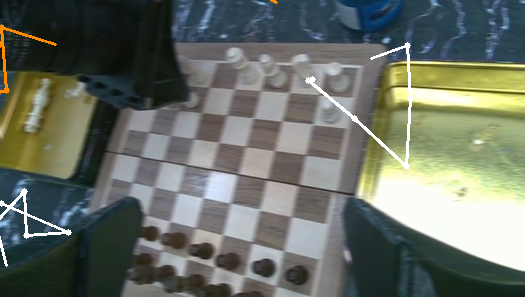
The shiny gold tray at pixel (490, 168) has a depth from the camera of 29.2 centimetres.
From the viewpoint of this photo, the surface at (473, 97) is 31.3 centimetres away.
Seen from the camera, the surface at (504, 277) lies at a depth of 6.5 centimetres.
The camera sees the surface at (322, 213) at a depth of 30.8 centimetres.
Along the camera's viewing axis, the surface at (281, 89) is 36.1 centimetres out.
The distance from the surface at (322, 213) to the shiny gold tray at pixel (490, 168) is 13.9 centimetres.
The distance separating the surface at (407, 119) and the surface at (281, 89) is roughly 12.0 centimetres.
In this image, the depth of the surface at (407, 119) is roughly 32.8 centimetres.
